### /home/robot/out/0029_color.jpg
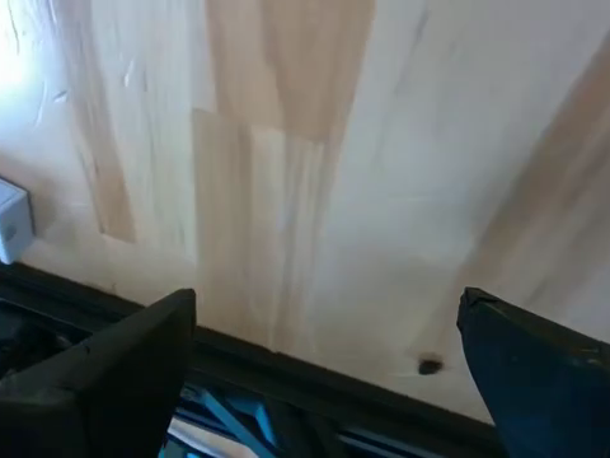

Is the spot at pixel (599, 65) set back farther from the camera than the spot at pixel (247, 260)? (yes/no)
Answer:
no
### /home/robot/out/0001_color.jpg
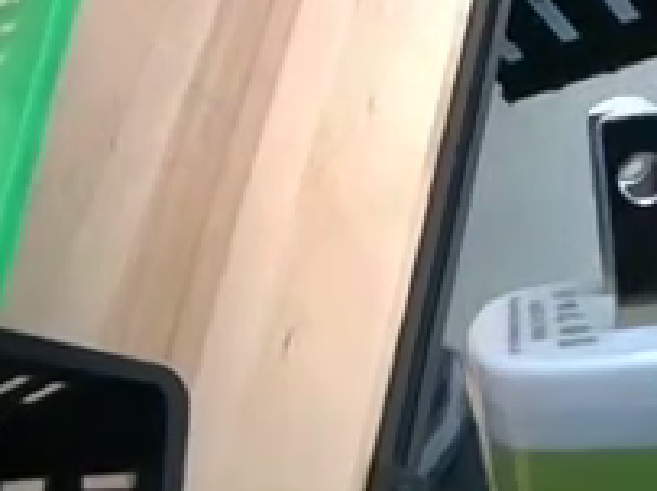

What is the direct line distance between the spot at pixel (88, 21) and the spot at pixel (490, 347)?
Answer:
23.4cm
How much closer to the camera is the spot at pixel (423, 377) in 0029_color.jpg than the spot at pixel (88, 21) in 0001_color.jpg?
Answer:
11.9cm
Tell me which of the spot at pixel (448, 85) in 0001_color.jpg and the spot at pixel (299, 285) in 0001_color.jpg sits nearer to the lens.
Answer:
the spot at pixel (299, 285) in 0001_color.jpg
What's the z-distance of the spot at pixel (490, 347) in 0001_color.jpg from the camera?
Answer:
7.9cm
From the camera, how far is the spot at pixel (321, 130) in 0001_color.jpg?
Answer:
34.4cm
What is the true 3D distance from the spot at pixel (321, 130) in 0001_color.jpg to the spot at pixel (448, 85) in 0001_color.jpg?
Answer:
7.2cm
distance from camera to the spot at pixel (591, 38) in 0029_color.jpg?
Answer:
8.2cm
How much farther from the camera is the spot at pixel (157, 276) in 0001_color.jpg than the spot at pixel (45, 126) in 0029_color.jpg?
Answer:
15.5cm
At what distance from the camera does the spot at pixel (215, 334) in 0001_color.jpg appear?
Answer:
29.7cm
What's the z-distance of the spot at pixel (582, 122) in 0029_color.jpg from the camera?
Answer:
9.2cm
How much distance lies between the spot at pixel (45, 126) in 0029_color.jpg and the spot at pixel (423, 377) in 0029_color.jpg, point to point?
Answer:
17.3cm
